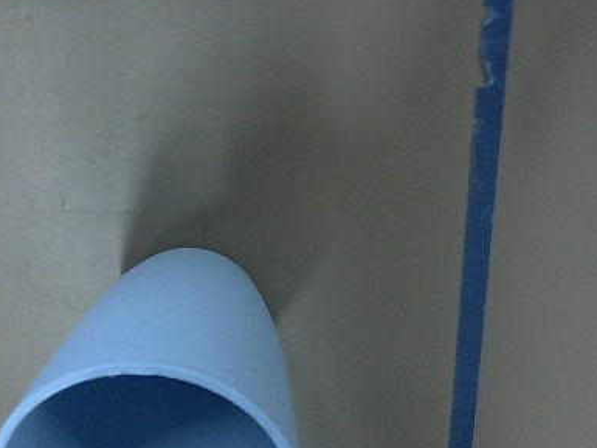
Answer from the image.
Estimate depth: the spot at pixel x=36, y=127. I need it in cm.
approx. 25.0 cm
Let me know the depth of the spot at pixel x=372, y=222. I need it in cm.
approx. 26.5 cm
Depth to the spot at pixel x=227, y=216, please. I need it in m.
approx. 0.263 m
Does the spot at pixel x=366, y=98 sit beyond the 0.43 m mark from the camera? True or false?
false
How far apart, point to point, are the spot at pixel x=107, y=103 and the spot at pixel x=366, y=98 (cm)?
approx. 9.0 cm
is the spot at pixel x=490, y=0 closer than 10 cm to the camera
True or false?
false
